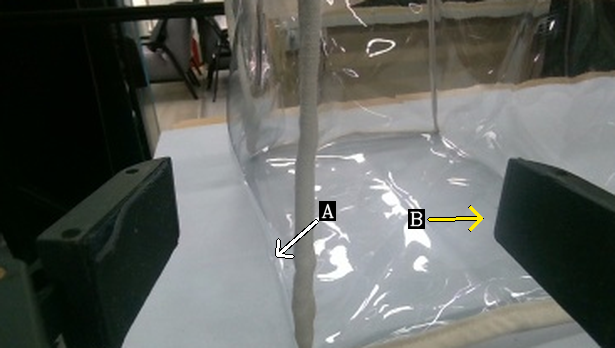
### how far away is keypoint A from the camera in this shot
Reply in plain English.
23.0 centimeters from the camera.

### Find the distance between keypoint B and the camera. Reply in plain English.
Around 26.1 centimeters.

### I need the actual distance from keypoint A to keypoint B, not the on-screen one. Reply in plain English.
Straight line: 14.7 centimeters.

